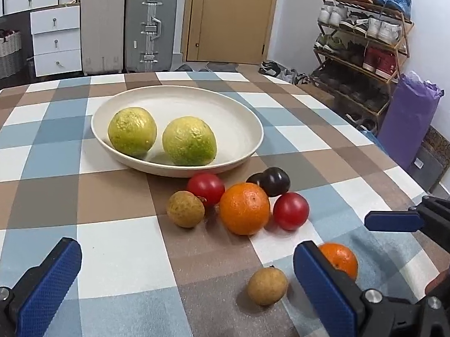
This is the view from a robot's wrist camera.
Q: With scissors working up from the picture's bottom, which of the red fruit located at [291, 212] or the partly hidden yellow fruit located at [132, 128] do they reach first?
A: the red fruit
Q: If the arm was aimed at the red fruit located at [291, 212] but stopped at the small brown round fruit located at [185, 208], on which side of its target did it miss, right or left?
A: left
Q: If a visual-servo error is the red fruit located at [291, 212]'s pixel position minus the small brown round fruit located at [185, 208]'s, does the x part of that error point left or right?
A: right
